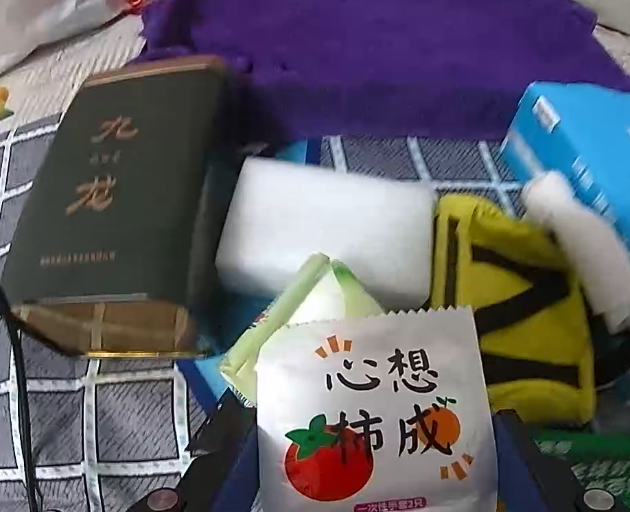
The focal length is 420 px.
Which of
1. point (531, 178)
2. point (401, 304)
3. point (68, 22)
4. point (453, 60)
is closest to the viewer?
point (401, 304)

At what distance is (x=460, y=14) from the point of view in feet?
0.98

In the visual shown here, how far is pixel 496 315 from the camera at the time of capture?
150 millimetres

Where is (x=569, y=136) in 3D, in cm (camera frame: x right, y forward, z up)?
(11.2, 16.1, 5.8)

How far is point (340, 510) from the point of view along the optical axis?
0.09 meters

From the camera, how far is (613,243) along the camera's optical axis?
13.2 cm

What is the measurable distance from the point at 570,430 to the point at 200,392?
14.5 centimetres

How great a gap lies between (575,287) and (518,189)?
72mm

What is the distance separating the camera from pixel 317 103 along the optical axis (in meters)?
0.21

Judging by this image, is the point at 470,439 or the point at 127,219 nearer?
the point at 470,439

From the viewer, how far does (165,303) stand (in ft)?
0.39

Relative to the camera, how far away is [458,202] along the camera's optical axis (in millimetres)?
179

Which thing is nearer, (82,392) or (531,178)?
(82,392)

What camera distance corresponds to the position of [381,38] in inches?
10.79

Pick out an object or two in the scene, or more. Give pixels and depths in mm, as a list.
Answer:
- purple towel (385, 45): 268 mm

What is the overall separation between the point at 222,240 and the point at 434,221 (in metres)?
0.09

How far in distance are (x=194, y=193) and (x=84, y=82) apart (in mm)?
100

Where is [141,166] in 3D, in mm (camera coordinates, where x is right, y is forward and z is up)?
(-62, 139, 33)
